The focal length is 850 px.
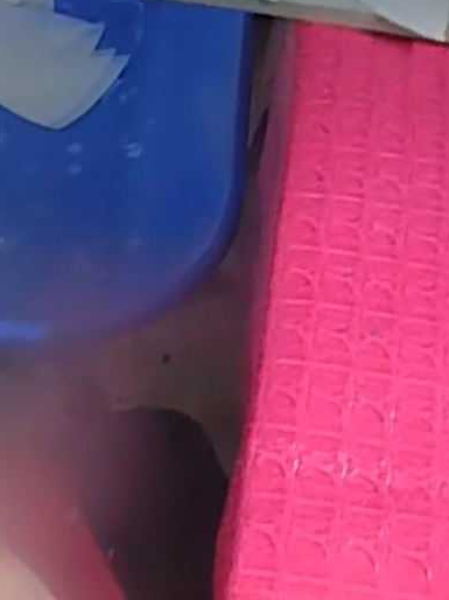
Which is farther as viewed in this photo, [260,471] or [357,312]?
[357,312]

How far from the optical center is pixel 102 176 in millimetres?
766

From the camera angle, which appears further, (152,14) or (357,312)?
(152,14)

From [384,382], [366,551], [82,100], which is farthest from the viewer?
[82,100]

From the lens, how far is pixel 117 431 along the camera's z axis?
60.1 centimetres

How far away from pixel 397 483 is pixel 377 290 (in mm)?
79

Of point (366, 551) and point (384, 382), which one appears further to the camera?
point (384, 382)

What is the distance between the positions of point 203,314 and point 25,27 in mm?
453

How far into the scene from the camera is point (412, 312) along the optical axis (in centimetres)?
33.2

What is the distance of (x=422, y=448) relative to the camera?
30.2 centimetres

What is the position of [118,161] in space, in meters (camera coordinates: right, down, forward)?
(-0.095, -0.123, 0.766)

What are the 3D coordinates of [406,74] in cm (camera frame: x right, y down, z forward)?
(8.3, -10.3, 39.5)

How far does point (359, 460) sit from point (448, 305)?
0.077 meters

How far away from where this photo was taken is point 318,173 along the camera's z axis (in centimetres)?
36.2

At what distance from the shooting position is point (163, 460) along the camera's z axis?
592 mm

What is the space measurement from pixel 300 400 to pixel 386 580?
0.069 metres

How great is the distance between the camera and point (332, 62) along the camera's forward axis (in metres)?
0.393

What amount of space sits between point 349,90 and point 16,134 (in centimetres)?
48.4

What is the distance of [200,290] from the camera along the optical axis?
1.133 meters

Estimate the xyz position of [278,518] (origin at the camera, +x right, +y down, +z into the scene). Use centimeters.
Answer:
(1.8, 7.4, 28.6)

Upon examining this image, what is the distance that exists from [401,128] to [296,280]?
0.091 meters

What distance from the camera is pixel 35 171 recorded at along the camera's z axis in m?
0.774

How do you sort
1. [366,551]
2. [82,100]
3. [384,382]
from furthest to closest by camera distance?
[82,100]
[384,382]
[366,551]
